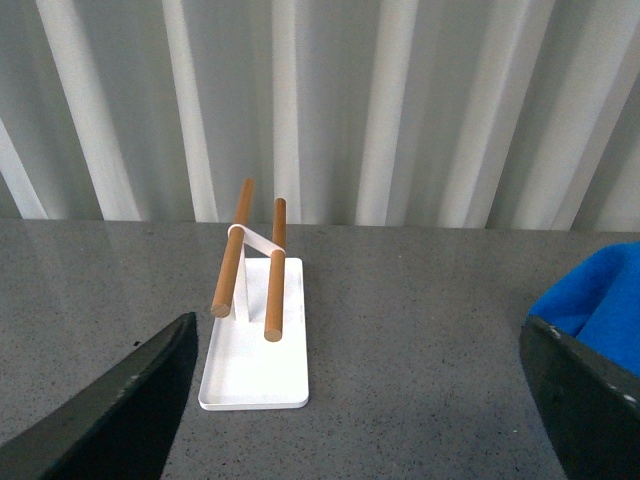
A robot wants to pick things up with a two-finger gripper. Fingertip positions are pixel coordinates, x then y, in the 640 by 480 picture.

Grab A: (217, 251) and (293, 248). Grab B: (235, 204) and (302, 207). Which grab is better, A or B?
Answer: A

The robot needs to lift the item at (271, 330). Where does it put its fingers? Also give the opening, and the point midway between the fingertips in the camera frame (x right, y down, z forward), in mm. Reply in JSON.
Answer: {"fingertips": [[218, 241], [297, 244]], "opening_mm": 86, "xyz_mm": [-68, -3, 439]}

